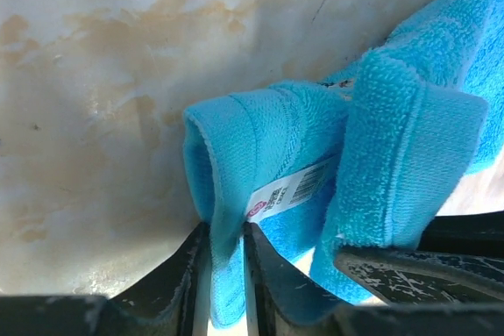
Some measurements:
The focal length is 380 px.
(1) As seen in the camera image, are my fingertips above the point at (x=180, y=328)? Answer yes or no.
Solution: Yes.
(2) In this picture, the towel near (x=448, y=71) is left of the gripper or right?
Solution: It's right for the towel near (x=448, y=71).
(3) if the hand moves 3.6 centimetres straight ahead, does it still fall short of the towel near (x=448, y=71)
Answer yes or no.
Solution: No
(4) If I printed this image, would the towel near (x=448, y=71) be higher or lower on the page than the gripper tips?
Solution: In the image, the towel near (x=448, y=71) appears higher than the gripper tips.
